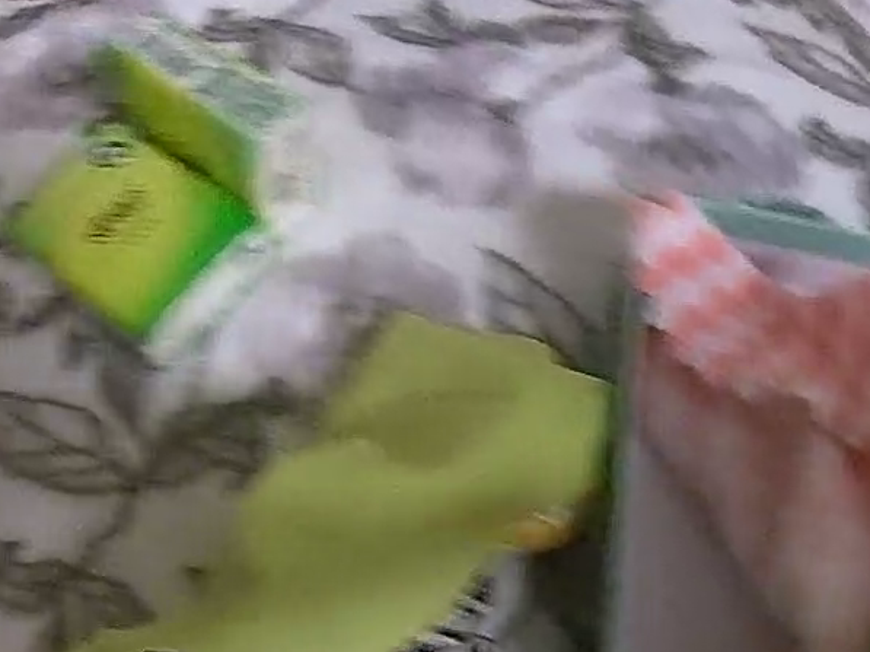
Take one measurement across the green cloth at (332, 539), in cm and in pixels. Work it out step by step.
Physical size ≈ 4.4 cm
Edges: (262, 473), (427, 630)
Apparent size = √((427 − 262)² + (630 − 473)²) = 228 px
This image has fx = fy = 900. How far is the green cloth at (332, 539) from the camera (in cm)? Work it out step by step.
Distance = focal length × physical size ÷ apparent size = 900 × 4.4 ÷ 228 = 17.4 cm
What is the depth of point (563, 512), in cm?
21.4
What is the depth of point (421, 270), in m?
0.26
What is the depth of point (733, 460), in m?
0.23
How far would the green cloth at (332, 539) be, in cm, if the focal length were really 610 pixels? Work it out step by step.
Distance = focal length × physical size ÷ apparent size = 610 × 4.4 ÷ 228 = 11.8 cm
